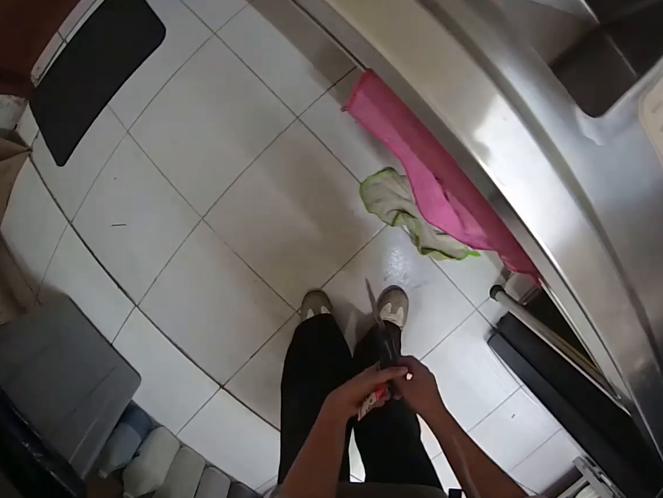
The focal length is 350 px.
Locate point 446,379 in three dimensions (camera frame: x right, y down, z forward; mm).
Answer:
(379, 445, 1097)

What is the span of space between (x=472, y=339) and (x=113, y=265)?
3.971 ft

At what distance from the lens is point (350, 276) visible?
104.6 cm

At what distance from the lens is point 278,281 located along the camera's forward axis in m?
1.022

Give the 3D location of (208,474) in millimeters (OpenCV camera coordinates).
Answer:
(-518, 842, 1103)

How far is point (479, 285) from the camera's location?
1021mm

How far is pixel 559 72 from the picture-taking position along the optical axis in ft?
1.370

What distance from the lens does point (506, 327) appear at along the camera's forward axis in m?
0.989

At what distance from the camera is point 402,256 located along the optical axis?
1044mm

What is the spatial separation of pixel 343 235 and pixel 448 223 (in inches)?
19.69

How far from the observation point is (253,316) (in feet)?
3.421

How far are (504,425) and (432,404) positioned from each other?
0.950 m

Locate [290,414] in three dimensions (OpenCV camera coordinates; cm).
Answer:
(-12.0, 42.6, 85.0)

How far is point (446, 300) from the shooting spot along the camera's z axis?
40.47 inches

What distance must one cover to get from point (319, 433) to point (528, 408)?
1082 mm

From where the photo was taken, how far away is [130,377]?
103.3 cm
